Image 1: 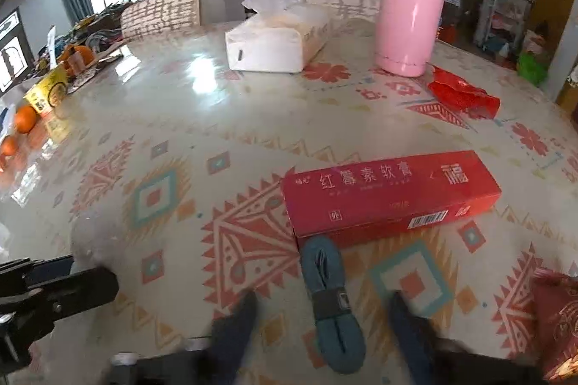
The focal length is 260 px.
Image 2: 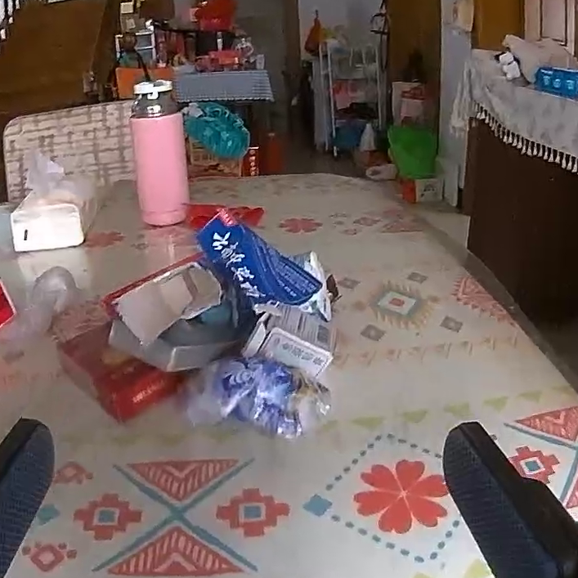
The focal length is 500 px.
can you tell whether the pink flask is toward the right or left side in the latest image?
Left.
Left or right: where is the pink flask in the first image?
Right.
